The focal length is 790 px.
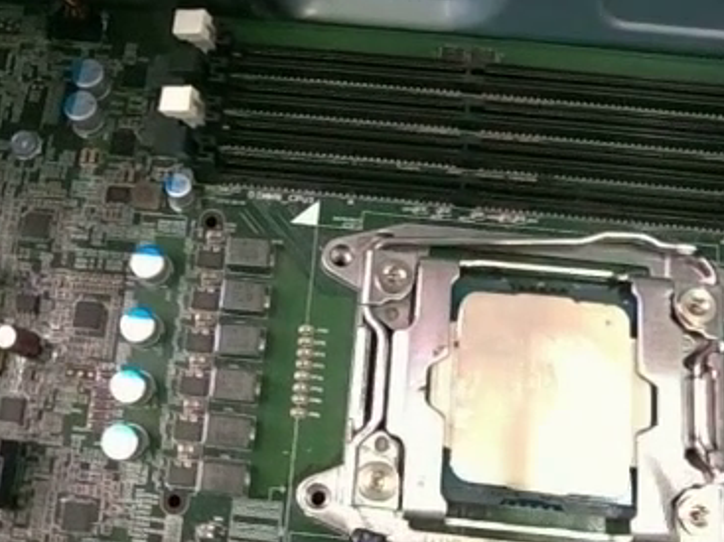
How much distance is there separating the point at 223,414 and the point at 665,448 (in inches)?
3.84

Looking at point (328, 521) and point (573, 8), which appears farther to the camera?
point (573, 8)

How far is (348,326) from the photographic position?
7.32 inches

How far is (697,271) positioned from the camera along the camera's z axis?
19.1 centimetres

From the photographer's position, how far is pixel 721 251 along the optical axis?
0.648 feet

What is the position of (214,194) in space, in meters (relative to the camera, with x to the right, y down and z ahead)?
(-0.037, -0.019, 0.192)

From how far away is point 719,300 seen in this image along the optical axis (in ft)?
0.619

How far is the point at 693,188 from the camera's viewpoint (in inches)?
7.86

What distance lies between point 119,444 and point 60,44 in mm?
107

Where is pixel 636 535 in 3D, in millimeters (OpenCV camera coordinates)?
(59, 57, 173)

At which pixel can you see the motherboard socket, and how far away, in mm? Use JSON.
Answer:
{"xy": [537, 397], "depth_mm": 177}

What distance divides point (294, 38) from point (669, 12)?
0.092m

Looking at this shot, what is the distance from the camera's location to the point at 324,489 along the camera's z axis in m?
0.176

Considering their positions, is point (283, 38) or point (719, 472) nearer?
point (719, 472)

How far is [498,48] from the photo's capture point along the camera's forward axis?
20.6cm

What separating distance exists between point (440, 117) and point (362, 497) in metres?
0.093

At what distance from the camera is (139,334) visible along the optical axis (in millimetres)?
174
